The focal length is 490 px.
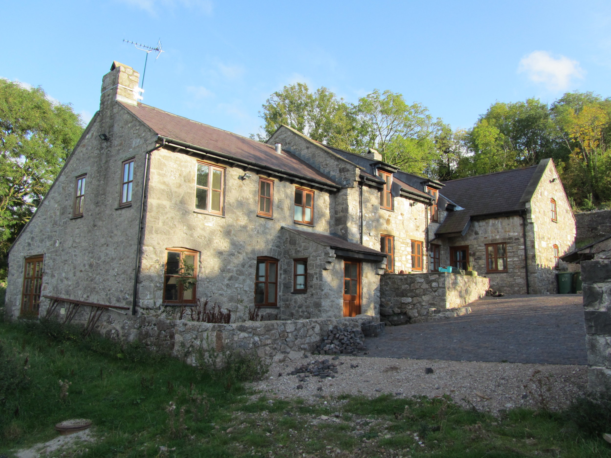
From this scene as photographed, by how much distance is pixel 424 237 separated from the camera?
82.7 ft

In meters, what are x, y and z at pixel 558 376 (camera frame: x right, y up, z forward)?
(4.20, -2.45, 8.05)

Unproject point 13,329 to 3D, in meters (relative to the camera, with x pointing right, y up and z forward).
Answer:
(-9.67, -3.34, 16.05)

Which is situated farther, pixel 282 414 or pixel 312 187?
pixel 312 187

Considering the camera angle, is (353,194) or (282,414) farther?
(353,194)

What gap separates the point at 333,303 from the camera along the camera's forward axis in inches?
648

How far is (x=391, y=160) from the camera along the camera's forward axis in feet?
126

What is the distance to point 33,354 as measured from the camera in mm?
11688

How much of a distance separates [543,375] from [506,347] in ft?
11.6

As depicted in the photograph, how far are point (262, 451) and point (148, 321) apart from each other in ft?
23.6

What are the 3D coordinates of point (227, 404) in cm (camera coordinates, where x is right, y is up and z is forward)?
(-139, -315, 870)

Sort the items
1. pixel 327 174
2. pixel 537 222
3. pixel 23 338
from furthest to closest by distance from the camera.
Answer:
pixel 537 222 > pixel 327 174 > pixel 23 338

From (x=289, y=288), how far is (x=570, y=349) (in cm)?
922

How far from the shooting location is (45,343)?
44.2ft

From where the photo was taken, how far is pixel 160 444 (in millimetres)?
7211

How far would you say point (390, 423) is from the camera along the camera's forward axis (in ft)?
23.2

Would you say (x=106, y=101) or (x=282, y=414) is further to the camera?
(x=106, y=101)

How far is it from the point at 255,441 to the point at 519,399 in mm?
4030

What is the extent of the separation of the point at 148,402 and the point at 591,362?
726cm

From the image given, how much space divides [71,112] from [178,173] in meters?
18.5

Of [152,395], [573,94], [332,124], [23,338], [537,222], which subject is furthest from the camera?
[573,94]

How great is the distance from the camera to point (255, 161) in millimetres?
17016

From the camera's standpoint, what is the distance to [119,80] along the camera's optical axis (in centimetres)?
1706
